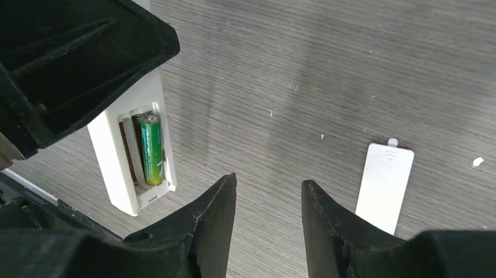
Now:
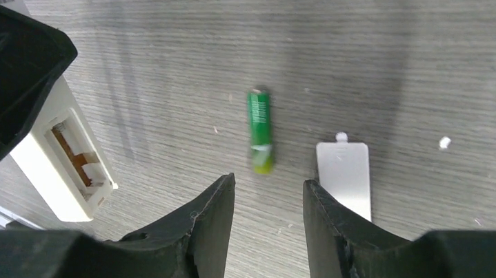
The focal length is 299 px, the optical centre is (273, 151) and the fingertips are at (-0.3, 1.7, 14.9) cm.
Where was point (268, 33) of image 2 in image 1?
[350, 41]
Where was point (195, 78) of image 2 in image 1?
[265, 63]
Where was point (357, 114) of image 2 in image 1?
[412, 126]
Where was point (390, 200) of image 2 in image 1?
[419, 201]
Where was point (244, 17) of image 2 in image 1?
[333, 22]
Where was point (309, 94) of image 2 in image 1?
[374, 101]
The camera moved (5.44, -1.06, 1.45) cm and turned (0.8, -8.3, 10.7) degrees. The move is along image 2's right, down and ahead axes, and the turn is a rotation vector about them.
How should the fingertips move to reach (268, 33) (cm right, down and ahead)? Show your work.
In image 1: (350, 41)
Lens distortion: small
Without the rotation = (350, 41) rotated by (-0.8, 8.3, -10.7) degrees = (375, 24)
Shift in x = 375 - 268 = 107 px
Pixels from centre = 375 - 273 = 102 px
Depth = (focal length * move right - pixels from centre * move ahead) / shift = (299 * 5.44 - 102 * 1.45) / 107 = (1626.56 - 147.9) / 107 = 1478.66 / 107 = 13.8 cm
Right of the camera = (x - centre x) * depth / focal length = (268 - 273) * 13.8 / 299 = -0.2 cm
Down from the camera = (y - centre y) * depth / focal length = (33 - 151) * 13.8 / 299 = -5.4 cm
Offset = (right, down, depth) - fingertips = (-0.2, -5.4, 13.8) - (-0.3, 1.7, 14.9) = (0.1, -7.1, -1.1) cm
Between the fingers? no
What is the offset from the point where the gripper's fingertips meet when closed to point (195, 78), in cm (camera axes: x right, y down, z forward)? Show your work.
In image 1: (265, 63)
Lens distortion: small
Without the rotation = (265, 63) rotated by (-0.8, 8.3, -10.7) degrees = (292, 66)
Shift in x = 292 - 195 = 97 px
Pixels from centre = 292 - 273 = 19 px
Depth = (focal length * move right - pixels from centre * move ahead) / shift = (299 * 5.44 - 19 * 1.45) / 97 = (1626.56 - 27.55) / 97 = 1599.01 / 97 = 16.5 cm
Right of the camera = (x - centre x) * depth / focal length = (195 - 273) * 16.5 / 299 = -4.3 cm
Down from the camera = (y - centre y) * depth / focal length = (78 - 151) * 16.5 / 299 = -4.0 cm
Offset = (right, down, depth) - fingertips = (-4.3, -4.0, 16.5) - (-0.3, 1.7, 14.9) = (-4.0, -5.7, 1.6) cm
Between the fingers? no
